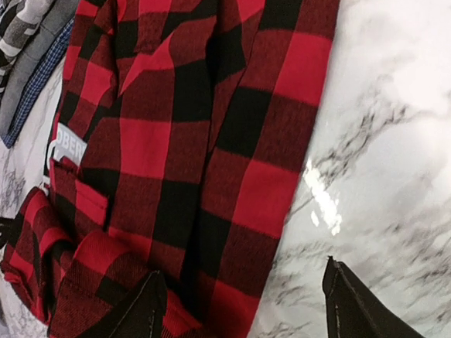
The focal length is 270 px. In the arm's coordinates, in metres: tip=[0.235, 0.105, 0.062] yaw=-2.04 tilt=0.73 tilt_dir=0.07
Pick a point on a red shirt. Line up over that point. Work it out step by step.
Red shirt: pixel (189, 121)
Where the gripper would land: (274, 257)
Offset right in the picture ~ -0.051 m
Offset up in the picture ~ 0.081 m
Picture right, in the arm's axes = (cos(yaw), sin(yaw)) = (cos(-2.04), sin(-2.04)) = (-0.452, -0.892)
Picture up, in the arm's axes = (-sin(yaw), cos(yaw)) = (0.892, -0.452)
Move = offset right * picture right + offset up * picture up = -0.051 * (-0.452, -0.892) + 0.081 * (0.892, -0.452) = (0.095, 0.009) m
Target = tip + move = (0.235, 0.105) + (0.095, 0.009) = (0.330, 0.114) m
Length of the move = sqrt(0.095**2 + 0.009**2) = 0.095 m
Lined up before the move (within 0.02 m)? 0.095 >= 0.02, so no
